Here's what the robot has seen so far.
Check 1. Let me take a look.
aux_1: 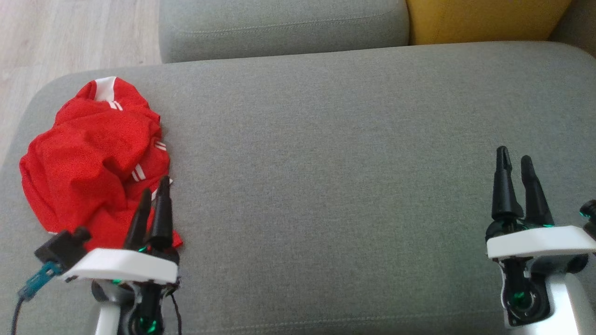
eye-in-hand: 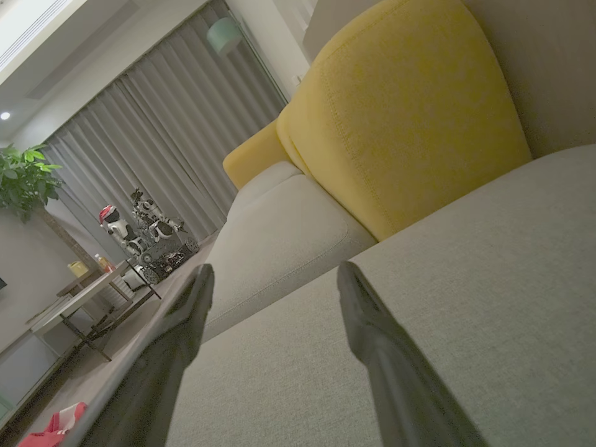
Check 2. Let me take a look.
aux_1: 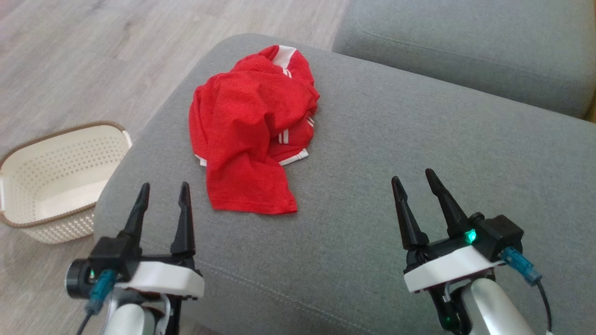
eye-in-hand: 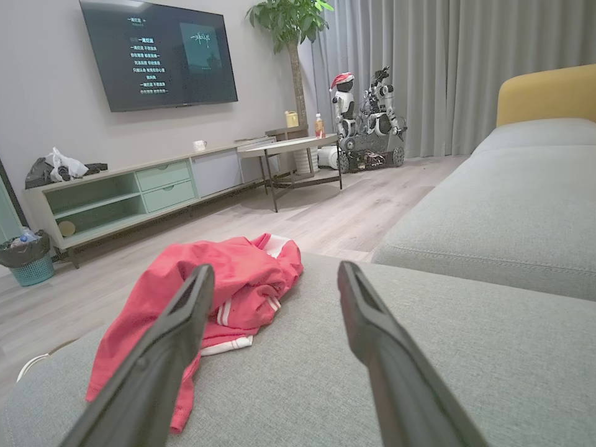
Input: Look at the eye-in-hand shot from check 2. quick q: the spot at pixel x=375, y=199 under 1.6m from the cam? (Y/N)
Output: N.
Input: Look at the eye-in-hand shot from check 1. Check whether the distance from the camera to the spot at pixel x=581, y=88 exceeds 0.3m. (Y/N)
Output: Y.
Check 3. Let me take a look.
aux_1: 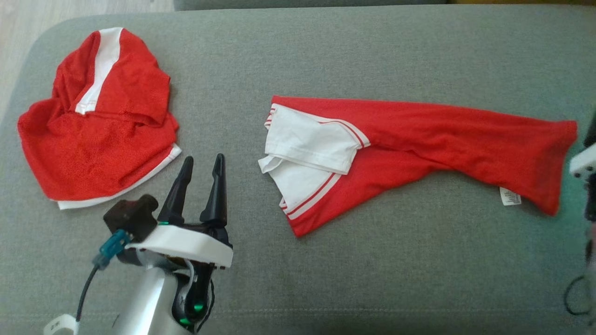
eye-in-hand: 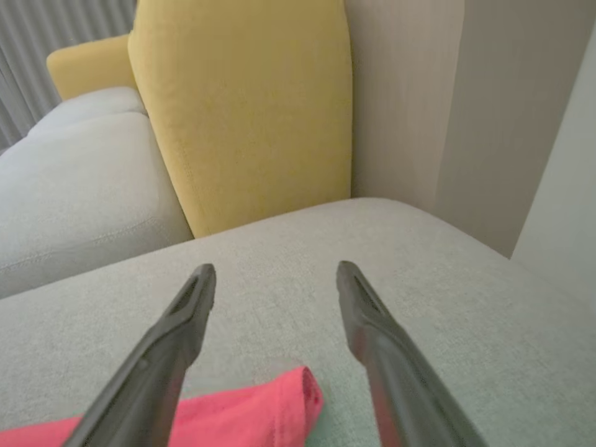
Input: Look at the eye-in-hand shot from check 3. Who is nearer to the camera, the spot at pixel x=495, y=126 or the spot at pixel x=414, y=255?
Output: The spot at pixel x=414, y=255.
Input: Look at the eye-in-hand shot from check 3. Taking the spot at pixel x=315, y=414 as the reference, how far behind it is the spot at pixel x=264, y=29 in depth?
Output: 0.23m.
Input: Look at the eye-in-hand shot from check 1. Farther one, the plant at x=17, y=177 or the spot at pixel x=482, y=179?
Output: The plant at x=17, y=177.
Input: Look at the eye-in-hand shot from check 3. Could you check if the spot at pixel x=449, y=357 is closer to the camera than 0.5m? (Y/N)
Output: Y.
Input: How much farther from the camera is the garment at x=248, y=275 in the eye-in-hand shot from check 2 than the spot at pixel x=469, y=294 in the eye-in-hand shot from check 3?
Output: 0.09m.
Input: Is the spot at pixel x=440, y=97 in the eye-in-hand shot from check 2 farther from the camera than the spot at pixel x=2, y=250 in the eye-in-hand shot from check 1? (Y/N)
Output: Y.
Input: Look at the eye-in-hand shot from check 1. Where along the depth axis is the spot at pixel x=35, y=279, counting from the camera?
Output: 2.67m.
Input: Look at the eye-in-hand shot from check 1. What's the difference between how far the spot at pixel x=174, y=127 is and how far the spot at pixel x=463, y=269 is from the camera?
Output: 3.27m.
